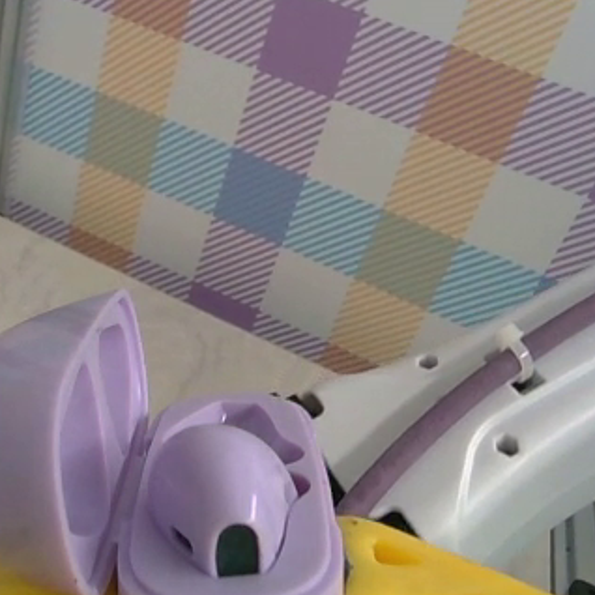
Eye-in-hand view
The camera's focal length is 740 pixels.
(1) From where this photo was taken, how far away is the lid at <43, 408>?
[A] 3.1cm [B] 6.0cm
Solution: [B] 6.0cm
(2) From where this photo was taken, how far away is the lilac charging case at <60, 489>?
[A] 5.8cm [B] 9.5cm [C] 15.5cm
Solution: [A] 5.8cm
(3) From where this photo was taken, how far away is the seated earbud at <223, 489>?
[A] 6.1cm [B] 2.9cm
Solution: [A] 6.1cm
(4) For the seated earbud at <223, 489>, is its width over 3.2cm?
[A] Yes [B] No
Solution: [B] No
